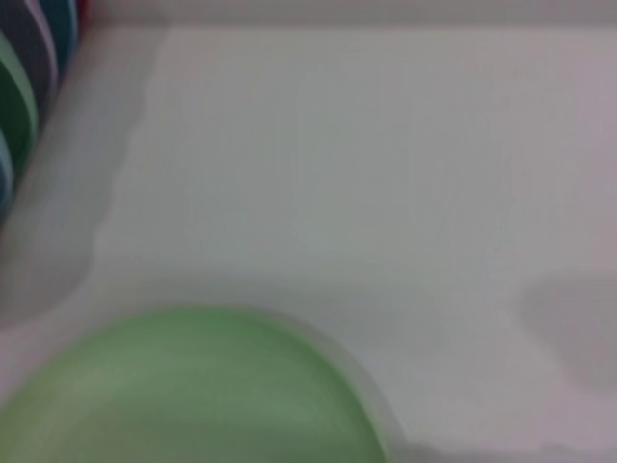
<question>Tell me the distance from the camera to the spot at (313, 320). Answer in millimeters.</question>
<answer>292 mm.</answer>
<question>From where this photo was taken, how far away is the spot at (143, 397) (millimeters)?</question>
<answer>284 mm.</answer>
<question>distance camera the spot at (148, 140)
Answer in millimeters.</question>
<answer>375 mm.</answer>
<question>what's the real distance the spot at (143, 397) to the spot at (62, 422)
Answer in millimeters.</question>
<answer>41 mm.</answer>
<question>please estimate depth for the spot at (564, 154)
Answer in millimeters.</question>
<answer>318 mm.</answer>
